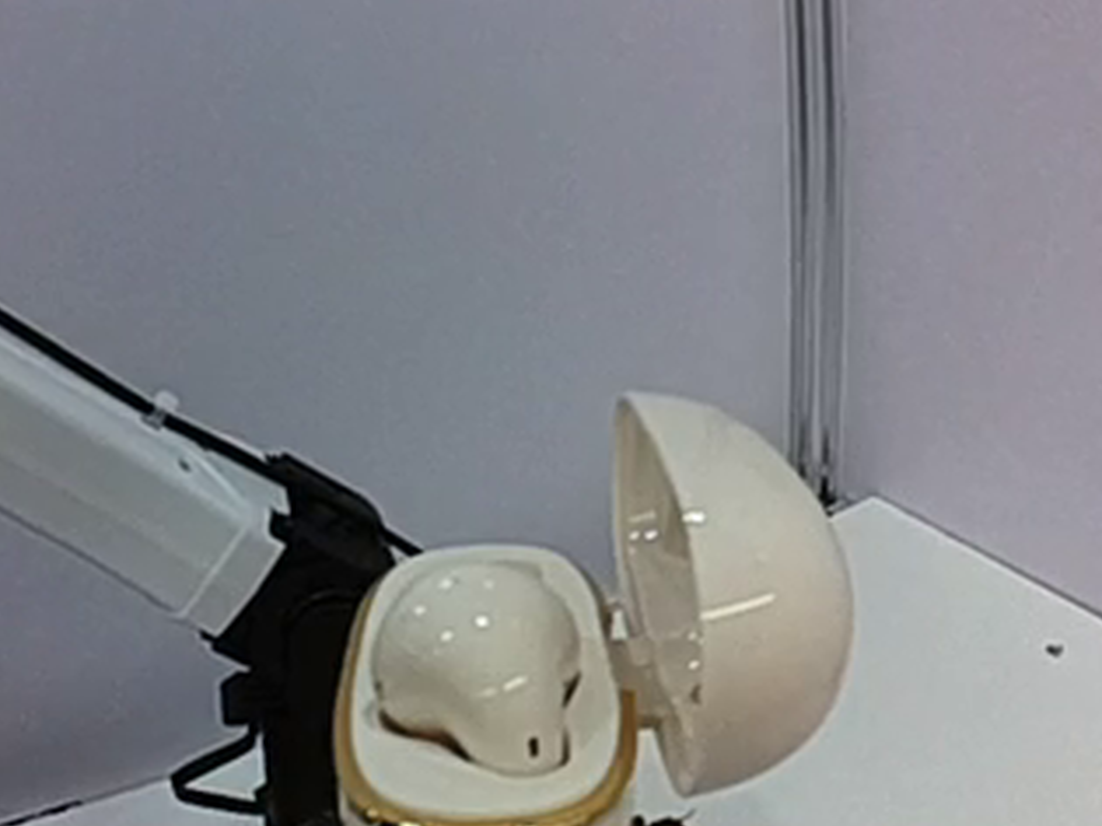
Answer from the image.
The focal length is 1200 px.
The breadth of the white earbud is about 0.015 m.
